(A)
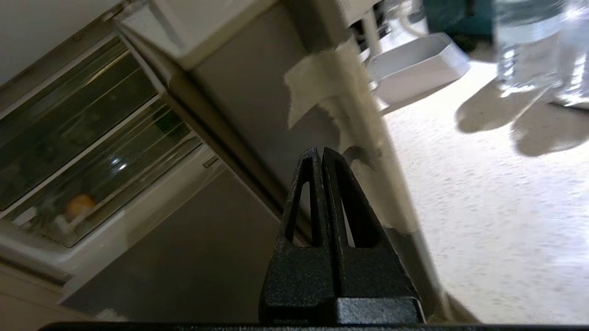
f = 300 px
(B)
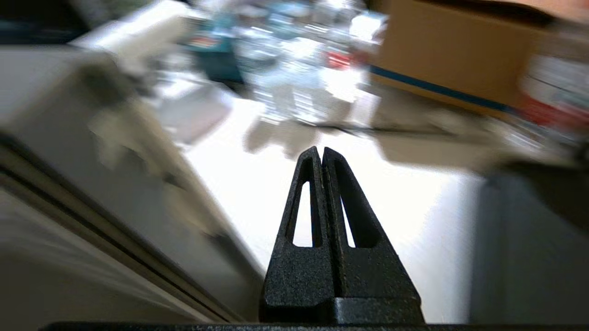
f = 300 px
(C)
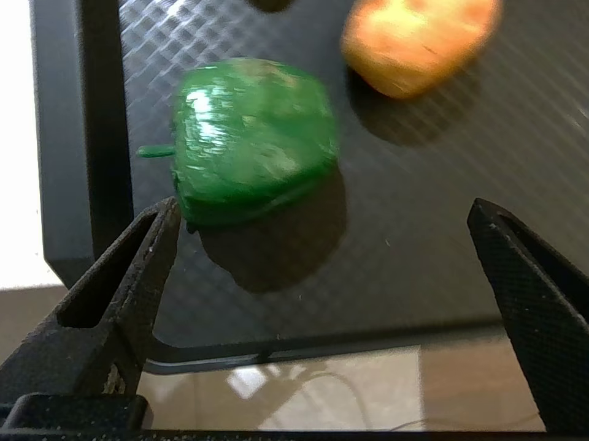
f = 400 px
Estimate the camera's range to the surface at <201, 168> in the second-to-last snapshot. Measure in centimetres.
52.0
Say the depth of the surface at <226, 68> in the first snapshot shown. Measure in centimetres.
10.6
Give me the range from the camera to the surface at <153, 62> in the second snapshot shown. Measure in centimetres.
58.7
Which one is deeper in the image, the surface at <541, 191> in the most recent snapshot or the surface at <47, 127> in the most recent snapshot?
surface at <541, 191> in the most recent snapshot
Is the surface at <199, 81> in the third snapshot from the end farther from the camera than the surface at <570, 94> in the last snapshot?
No.
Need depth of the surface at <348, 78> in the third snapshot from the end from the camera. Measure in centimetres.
11.8
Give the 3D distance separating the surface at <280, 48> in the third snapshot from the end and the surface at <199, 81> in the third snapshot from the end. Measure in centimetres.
3.3
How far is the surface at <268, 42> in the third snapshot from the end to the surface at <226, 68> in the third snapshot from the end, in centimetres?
1.9
